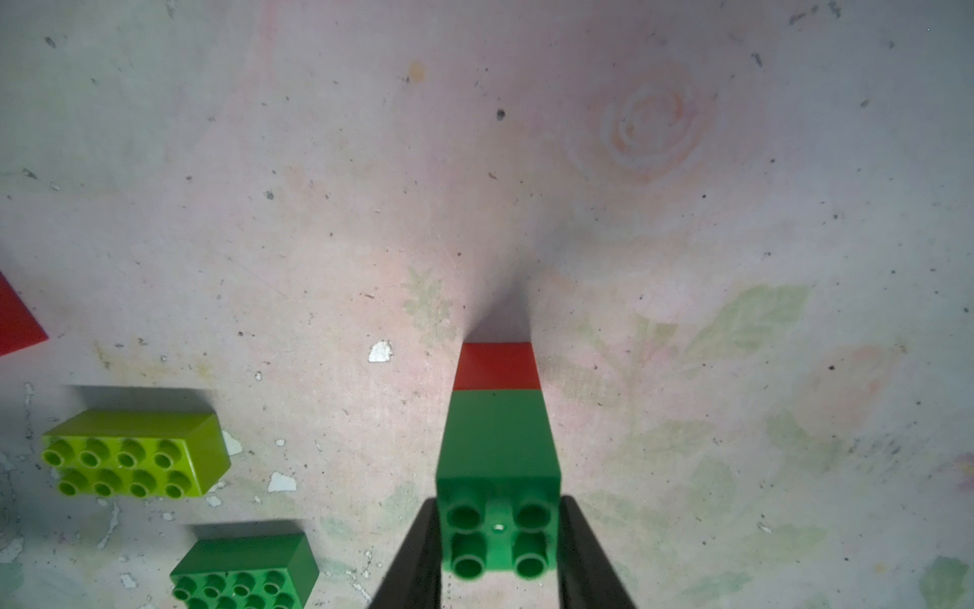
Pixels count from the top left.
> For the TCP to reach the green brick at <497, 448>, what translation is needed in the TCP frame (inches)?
0.0 to the right, then 0.7 up, then 0.2 forward
